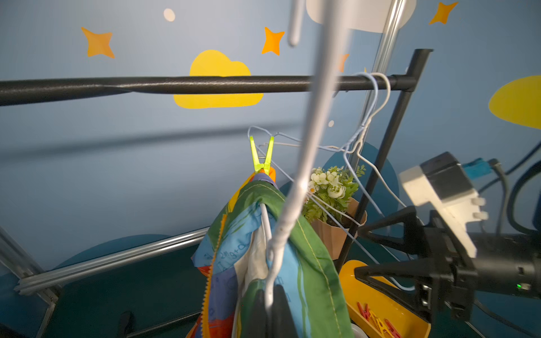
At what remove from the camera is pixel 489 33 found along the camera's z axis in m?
0.45

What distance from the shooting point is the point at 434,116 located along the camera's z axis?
22.45 inches

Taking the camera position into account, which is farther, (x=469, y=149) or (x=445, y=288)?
(x=469, y=149)

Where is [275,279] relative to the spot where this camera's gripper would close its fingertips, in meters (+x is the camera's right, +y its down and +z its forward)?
(0.004, -0.004, 0.001)

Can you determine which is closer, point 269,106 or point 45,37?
point 45,37

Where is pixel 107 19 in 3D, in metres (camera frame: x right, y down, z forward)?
(-0.303, -0.290, 0.360)

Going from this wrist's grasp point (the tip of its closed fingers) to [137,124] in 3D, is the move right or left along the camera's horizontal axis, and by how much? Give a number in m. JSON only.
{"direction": "left", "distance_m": 0.323}

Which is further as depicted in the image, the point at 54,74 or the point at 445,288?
the point at 54,74

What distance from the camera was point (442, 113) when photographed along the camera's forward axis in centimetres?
55.0

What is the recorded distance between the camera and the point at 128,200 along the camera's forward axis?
572 mm

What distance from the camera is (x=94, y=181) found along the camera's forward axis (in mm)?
506

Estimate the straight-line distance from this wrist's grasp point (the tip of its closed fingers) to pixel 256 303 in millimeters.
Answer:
18

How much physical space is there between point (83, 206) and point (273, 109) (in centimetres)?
60.4

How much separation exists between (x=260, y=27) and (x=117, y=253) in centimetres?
75.9

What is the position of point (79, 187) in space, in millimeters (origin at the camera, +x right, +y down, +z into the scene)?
(-492, 12, 497)

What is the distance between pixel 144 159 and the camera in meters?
0.53

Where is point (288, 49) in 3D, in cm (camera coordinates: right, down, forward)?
(6.1, -34.3, 52.6)

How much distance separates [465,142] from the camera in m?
0.52

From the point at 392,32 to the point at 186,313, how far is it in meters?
1.01

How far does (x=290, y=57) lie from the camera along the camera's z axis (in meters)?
0.54

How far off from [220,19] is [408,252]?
554 millimetres

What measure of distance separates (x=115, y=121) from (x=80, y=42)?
0.15 m

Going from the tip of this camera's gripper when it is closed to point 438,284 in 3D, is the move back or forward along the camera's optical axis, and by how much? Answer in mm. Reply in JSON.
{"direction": "forward", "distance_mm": 87}

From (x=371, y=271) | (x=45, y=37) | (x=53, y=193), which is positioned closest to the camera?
(x=371, y=271)

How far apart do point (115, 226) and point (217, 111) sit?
0.47m

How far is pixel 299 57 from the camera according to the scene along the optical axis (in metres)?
0.55

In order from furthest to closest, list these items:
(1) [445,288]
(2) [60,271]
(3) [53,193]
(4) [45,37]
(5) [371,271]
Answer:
(2) [60,271]
(3) [53,193]
(4) [45,37]
(5) [371,271]
(1) [445,288]
